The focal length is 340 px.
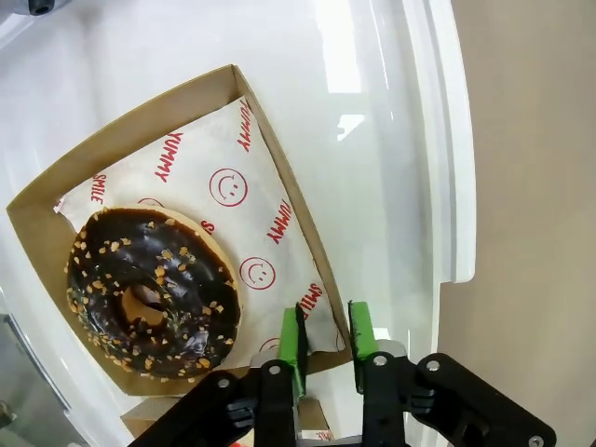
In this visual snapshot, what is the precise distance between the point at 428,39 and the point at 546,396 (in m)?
0.275

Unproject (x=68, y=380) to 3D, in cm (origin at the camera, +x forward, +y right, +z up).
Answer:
(21.3, -18.9, -12.6)

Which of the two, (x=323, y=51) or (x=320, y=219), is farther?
(x=320, y=219)

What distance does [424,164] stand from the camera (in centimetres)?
12.9

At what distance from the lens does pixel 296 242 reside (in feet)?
0.500

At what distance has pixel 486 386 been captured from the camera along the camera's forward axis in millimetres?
85

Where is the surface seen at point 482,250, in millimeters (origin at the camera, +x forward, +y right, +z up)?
(157, 96, -11)

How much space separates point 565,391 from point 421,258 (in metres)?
0.218

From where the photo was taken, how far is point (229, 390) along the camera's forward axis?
9.6 centimetres

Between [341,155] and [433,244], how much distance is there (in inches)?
2.15

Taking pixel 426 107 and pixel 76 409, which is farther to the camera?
pixel 76 409

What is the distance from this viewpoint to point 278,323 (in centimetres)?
16.5

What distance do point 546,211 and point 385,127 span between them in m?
0.104

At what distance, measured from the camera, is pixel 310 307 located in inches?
6.26

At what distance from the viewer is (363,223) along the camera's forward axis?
0.496 ft

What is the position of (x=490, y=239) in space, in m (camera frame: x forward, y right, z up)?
(0.155, 0.100, -0.006)

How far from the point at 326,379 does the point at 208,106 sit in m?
0.162

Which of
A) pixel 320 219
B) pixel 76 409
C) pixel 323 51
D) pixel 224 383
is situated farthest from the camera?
pixel 76 409

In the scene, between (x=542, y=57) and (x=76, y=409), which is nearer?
(x=542, y=57)

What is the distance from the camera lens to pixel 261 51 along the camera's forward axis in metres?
0.127

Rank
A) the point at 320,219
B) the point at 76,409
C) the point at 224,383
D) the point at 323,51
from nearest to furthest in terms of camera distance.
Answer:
the point at 224,383
the point at 323,51
the point at 320,219
the point at 76,409

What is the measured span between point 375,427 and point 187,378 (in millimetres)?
125

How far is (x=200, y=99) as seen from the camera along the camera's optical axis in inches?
5.24
